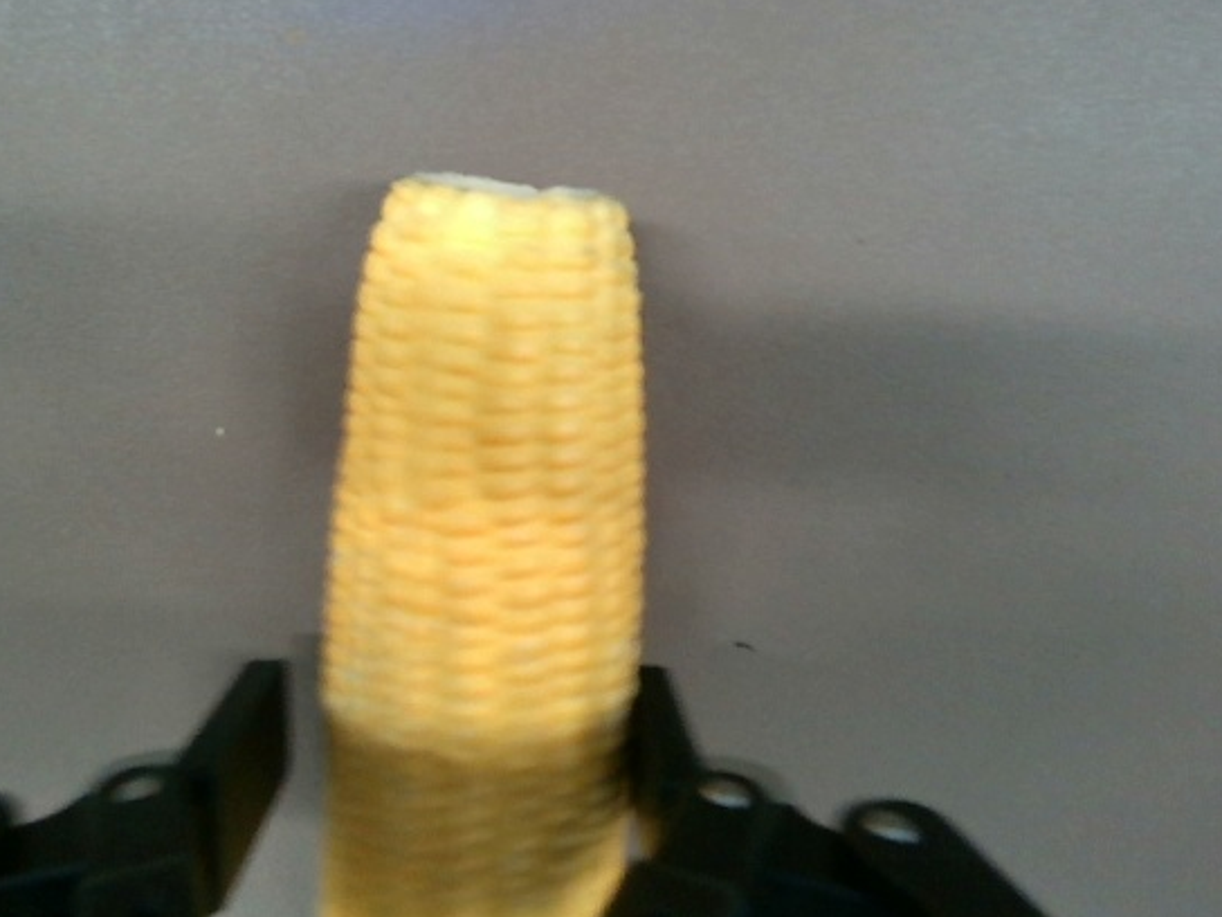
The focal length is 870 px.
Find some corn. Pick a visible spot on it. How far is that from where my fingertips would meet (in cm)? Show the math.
Where the fingertips would meet: at (460, 706), depth ≈ 16.4 cm
Corn: at (484, 572), depth ≈ 12.4 cm
Forward = object depth − fingertip depth = 12.4 − 16.4 = -4.0 cm
Right of the fingertips ≈ 0.6 cm
Down from the fingertips ≈ -3.4 cm
Straight-line distance = √(forward² + right² + down²) = √((-4.0)² + 0.6² + (-3.4)²) = 5.3 cm
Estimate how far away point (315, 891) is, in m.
0.180
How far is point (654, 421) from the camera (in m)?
0.156
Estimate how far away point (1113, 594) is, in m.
0.165
